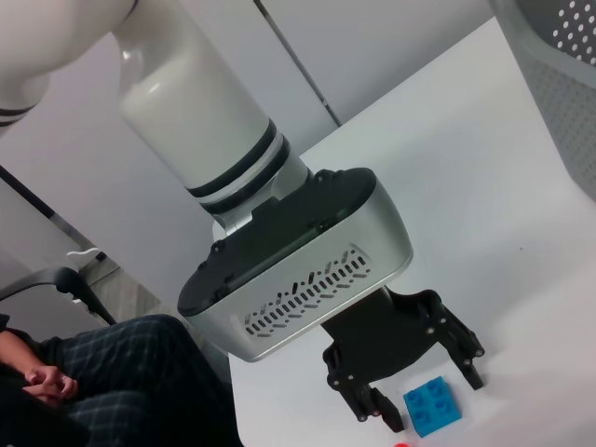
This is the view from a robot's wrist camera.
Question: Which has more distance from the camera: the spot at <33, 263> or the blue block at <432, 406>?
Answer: the spot at <33, 263>

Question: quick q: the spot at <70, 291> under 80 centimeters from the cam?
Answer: no

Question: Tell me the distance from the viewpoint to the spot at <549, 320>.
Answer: 0.391 meters

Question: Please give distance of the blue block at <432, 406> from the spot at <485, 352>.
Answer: 0.056 meters

